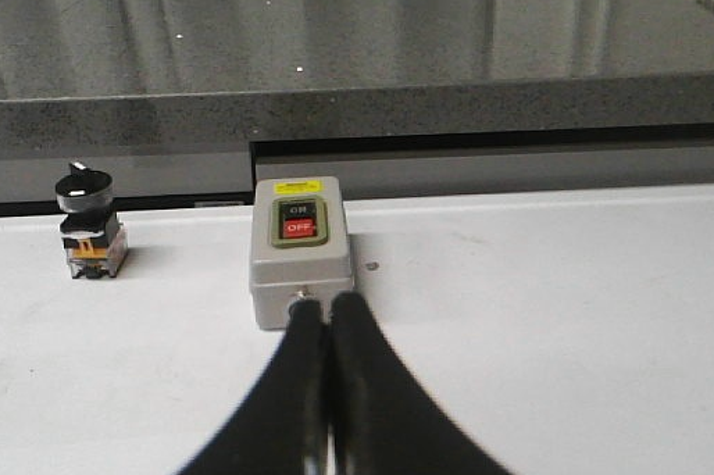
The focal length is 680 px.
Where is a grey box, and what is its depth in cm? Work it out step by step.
Pixel: (297, 265)
Opposite edges: (250, 256), (350, 246)
Span in the image = sqrt((350 - 250)**2 + (256 - 246)**2) = 100 px
Physical span ~ 5.7 cm
Distance from the camera = focal length * physical span / span in the image = 680 * 5.7 / 100 = 38.8 cm
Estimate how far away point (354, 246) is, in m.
0.477
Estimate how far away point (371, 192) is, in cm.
54.4
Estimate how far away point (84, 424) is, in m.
0.342
